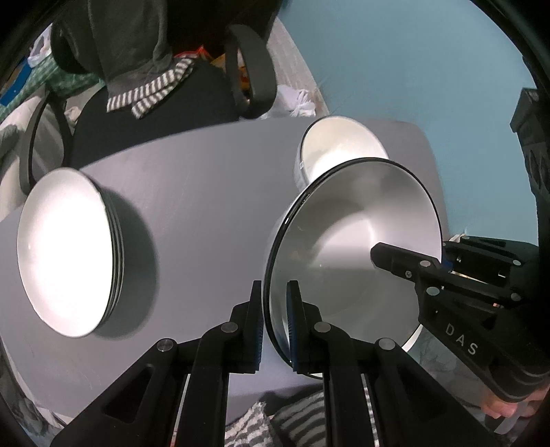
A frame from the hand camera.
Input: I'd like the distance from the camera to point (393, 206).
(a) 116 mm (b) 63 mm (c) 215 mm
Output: (a) 116 mm
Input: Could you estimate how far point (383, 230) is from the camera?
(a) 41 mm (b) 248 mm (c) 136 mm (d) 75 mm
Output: (c) 136 mm
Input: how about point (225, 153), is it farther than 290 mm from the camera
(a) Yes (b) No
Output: (b) No
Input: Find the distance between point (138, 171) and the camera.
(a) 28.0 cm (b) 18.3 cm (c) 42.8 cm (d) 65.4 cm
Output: (b) 18.3 cm
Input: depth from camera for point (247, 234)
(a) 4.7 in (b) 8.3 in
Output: (b) 8.3 in
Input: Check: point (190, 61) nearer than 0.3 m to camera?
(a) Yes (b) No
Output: (b) No
